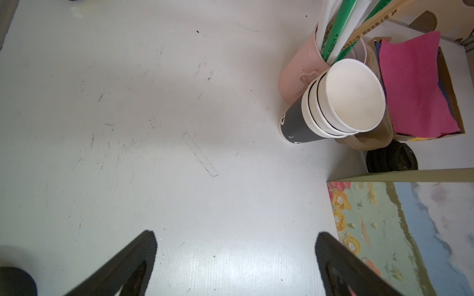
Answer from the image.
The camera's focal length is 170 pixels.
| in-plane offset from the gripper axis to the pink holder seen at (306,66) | 0.113 meters right, 0.078 meters up |
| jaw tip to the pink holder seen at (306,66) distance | 0.265 meters |
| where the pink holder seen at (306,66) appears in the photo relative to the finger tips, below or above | above |
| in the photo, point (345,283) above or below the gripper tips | below |
